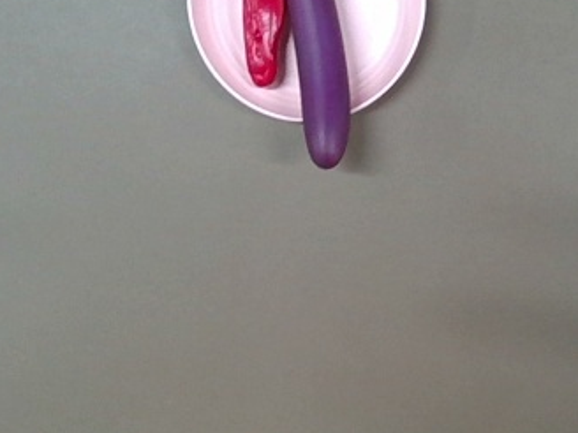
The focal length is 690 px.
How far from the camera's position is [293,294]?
0.64 m

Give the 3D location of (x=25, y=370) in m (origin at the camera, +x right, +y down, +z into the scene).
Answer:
(-0.255, 0.152, 0.703)

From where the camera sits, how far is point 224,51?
1.982 ft

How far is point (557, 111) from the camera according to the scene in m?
0.57

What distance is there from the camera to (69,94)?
64.7cm

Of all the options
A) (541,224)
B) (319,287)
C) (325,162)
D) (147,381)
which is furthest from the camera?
(147,381)

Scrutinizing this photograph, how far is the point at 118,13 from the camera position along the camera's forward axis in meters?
0.63

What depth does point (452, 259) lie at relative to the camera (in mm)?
612

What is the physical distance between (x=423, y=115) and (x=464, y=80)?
1.83 inches

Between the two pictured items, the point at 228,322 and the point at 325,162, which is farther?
the point at 228,322

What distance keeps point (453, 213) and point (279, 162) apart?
164 millimetres

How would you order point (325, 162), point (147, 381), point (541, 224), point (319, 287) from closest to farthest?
1. point (325, 162)
2. point (541, 224)
3. point (319, 287)
4. point (147, 381)

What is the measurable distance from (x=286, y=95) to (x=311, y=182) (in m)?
0.08

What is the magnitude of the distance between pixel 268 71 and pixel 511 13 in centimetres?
21.4

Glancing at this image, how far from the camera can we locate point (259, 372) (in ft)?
2.17

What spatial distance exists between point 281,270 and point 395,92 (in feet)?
0.63

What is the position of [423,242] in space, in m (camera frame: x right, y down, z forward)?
(0.124, 0.023, 0.614)

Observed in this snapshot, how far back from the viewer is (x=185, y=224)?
0.65m

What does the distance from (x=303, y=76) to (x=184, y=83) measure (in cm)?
13.0

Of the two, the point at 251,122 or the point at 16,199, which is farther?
the point at 16,199

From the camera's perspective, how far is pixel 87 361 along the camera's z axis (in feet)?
2.26

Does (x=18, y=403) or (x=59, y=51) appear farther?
(x=18, y=403)

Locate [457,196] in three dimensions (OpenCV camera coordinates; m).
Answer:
(0.152, -0.018, 0.602)
